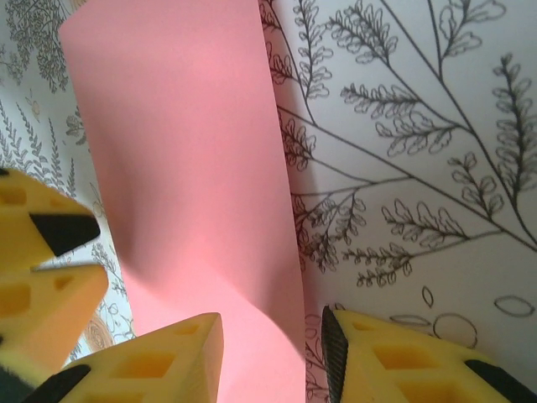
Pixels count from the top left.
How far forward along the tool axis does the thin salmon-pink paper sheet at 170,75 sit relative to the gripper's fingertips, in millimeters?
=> 44 mm
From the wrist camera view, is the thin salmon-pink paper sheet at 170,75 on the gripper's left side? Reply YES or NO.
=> YES
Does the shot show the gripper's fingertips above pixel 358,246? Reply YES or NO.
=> NO
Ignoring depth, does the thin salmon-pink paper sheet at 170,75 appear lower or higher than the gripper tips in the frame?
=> higher
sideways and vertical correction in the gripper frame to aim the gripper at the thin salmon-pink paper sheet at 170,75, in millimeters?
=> left: 33 mm and up: 64 mm
